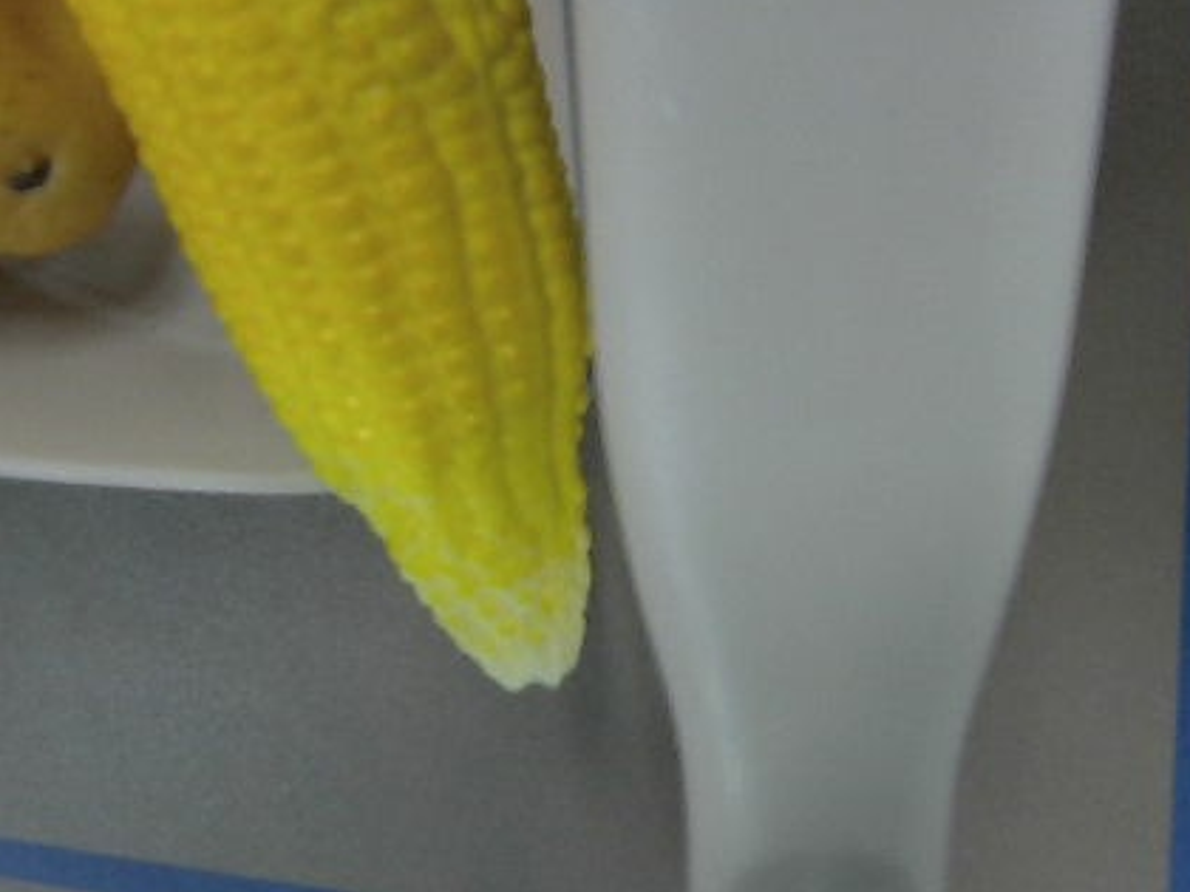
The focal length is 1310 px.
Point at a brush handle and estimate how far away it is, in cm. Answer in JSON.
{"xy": [848, 284], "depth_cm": 9.6}
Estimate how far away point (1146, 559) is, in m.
0.180
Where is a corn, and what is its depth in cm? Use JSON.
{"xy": [313, 171], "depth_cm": 12.2}
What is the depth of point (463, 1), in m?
0.120
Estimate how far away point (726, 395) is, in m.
0.099
